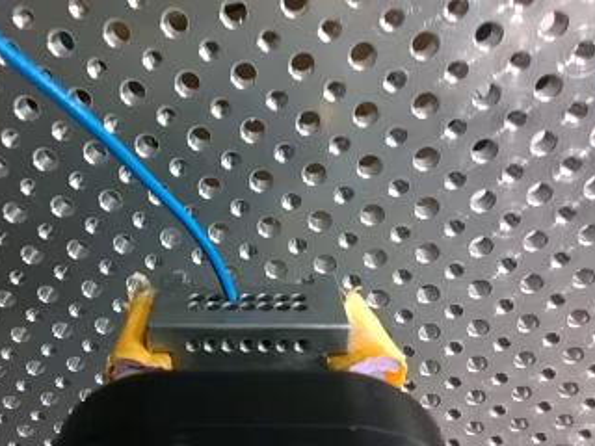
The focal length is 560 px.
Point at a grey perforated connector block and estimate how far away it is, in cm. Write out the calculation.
Pixel: (276, 329)
Edges: (149, 326), (348, 326)
Apparent size = 348 - 149 = 199 px
Actual size ≈ 4.0 cm
Depth = focal length · actual size / apparent size = 560 · 4.0 / 199 = 11.3 cm
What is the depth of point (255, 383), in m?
0.085
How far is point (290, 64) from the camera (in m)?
0.192
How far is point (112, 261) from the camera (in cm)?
23.4
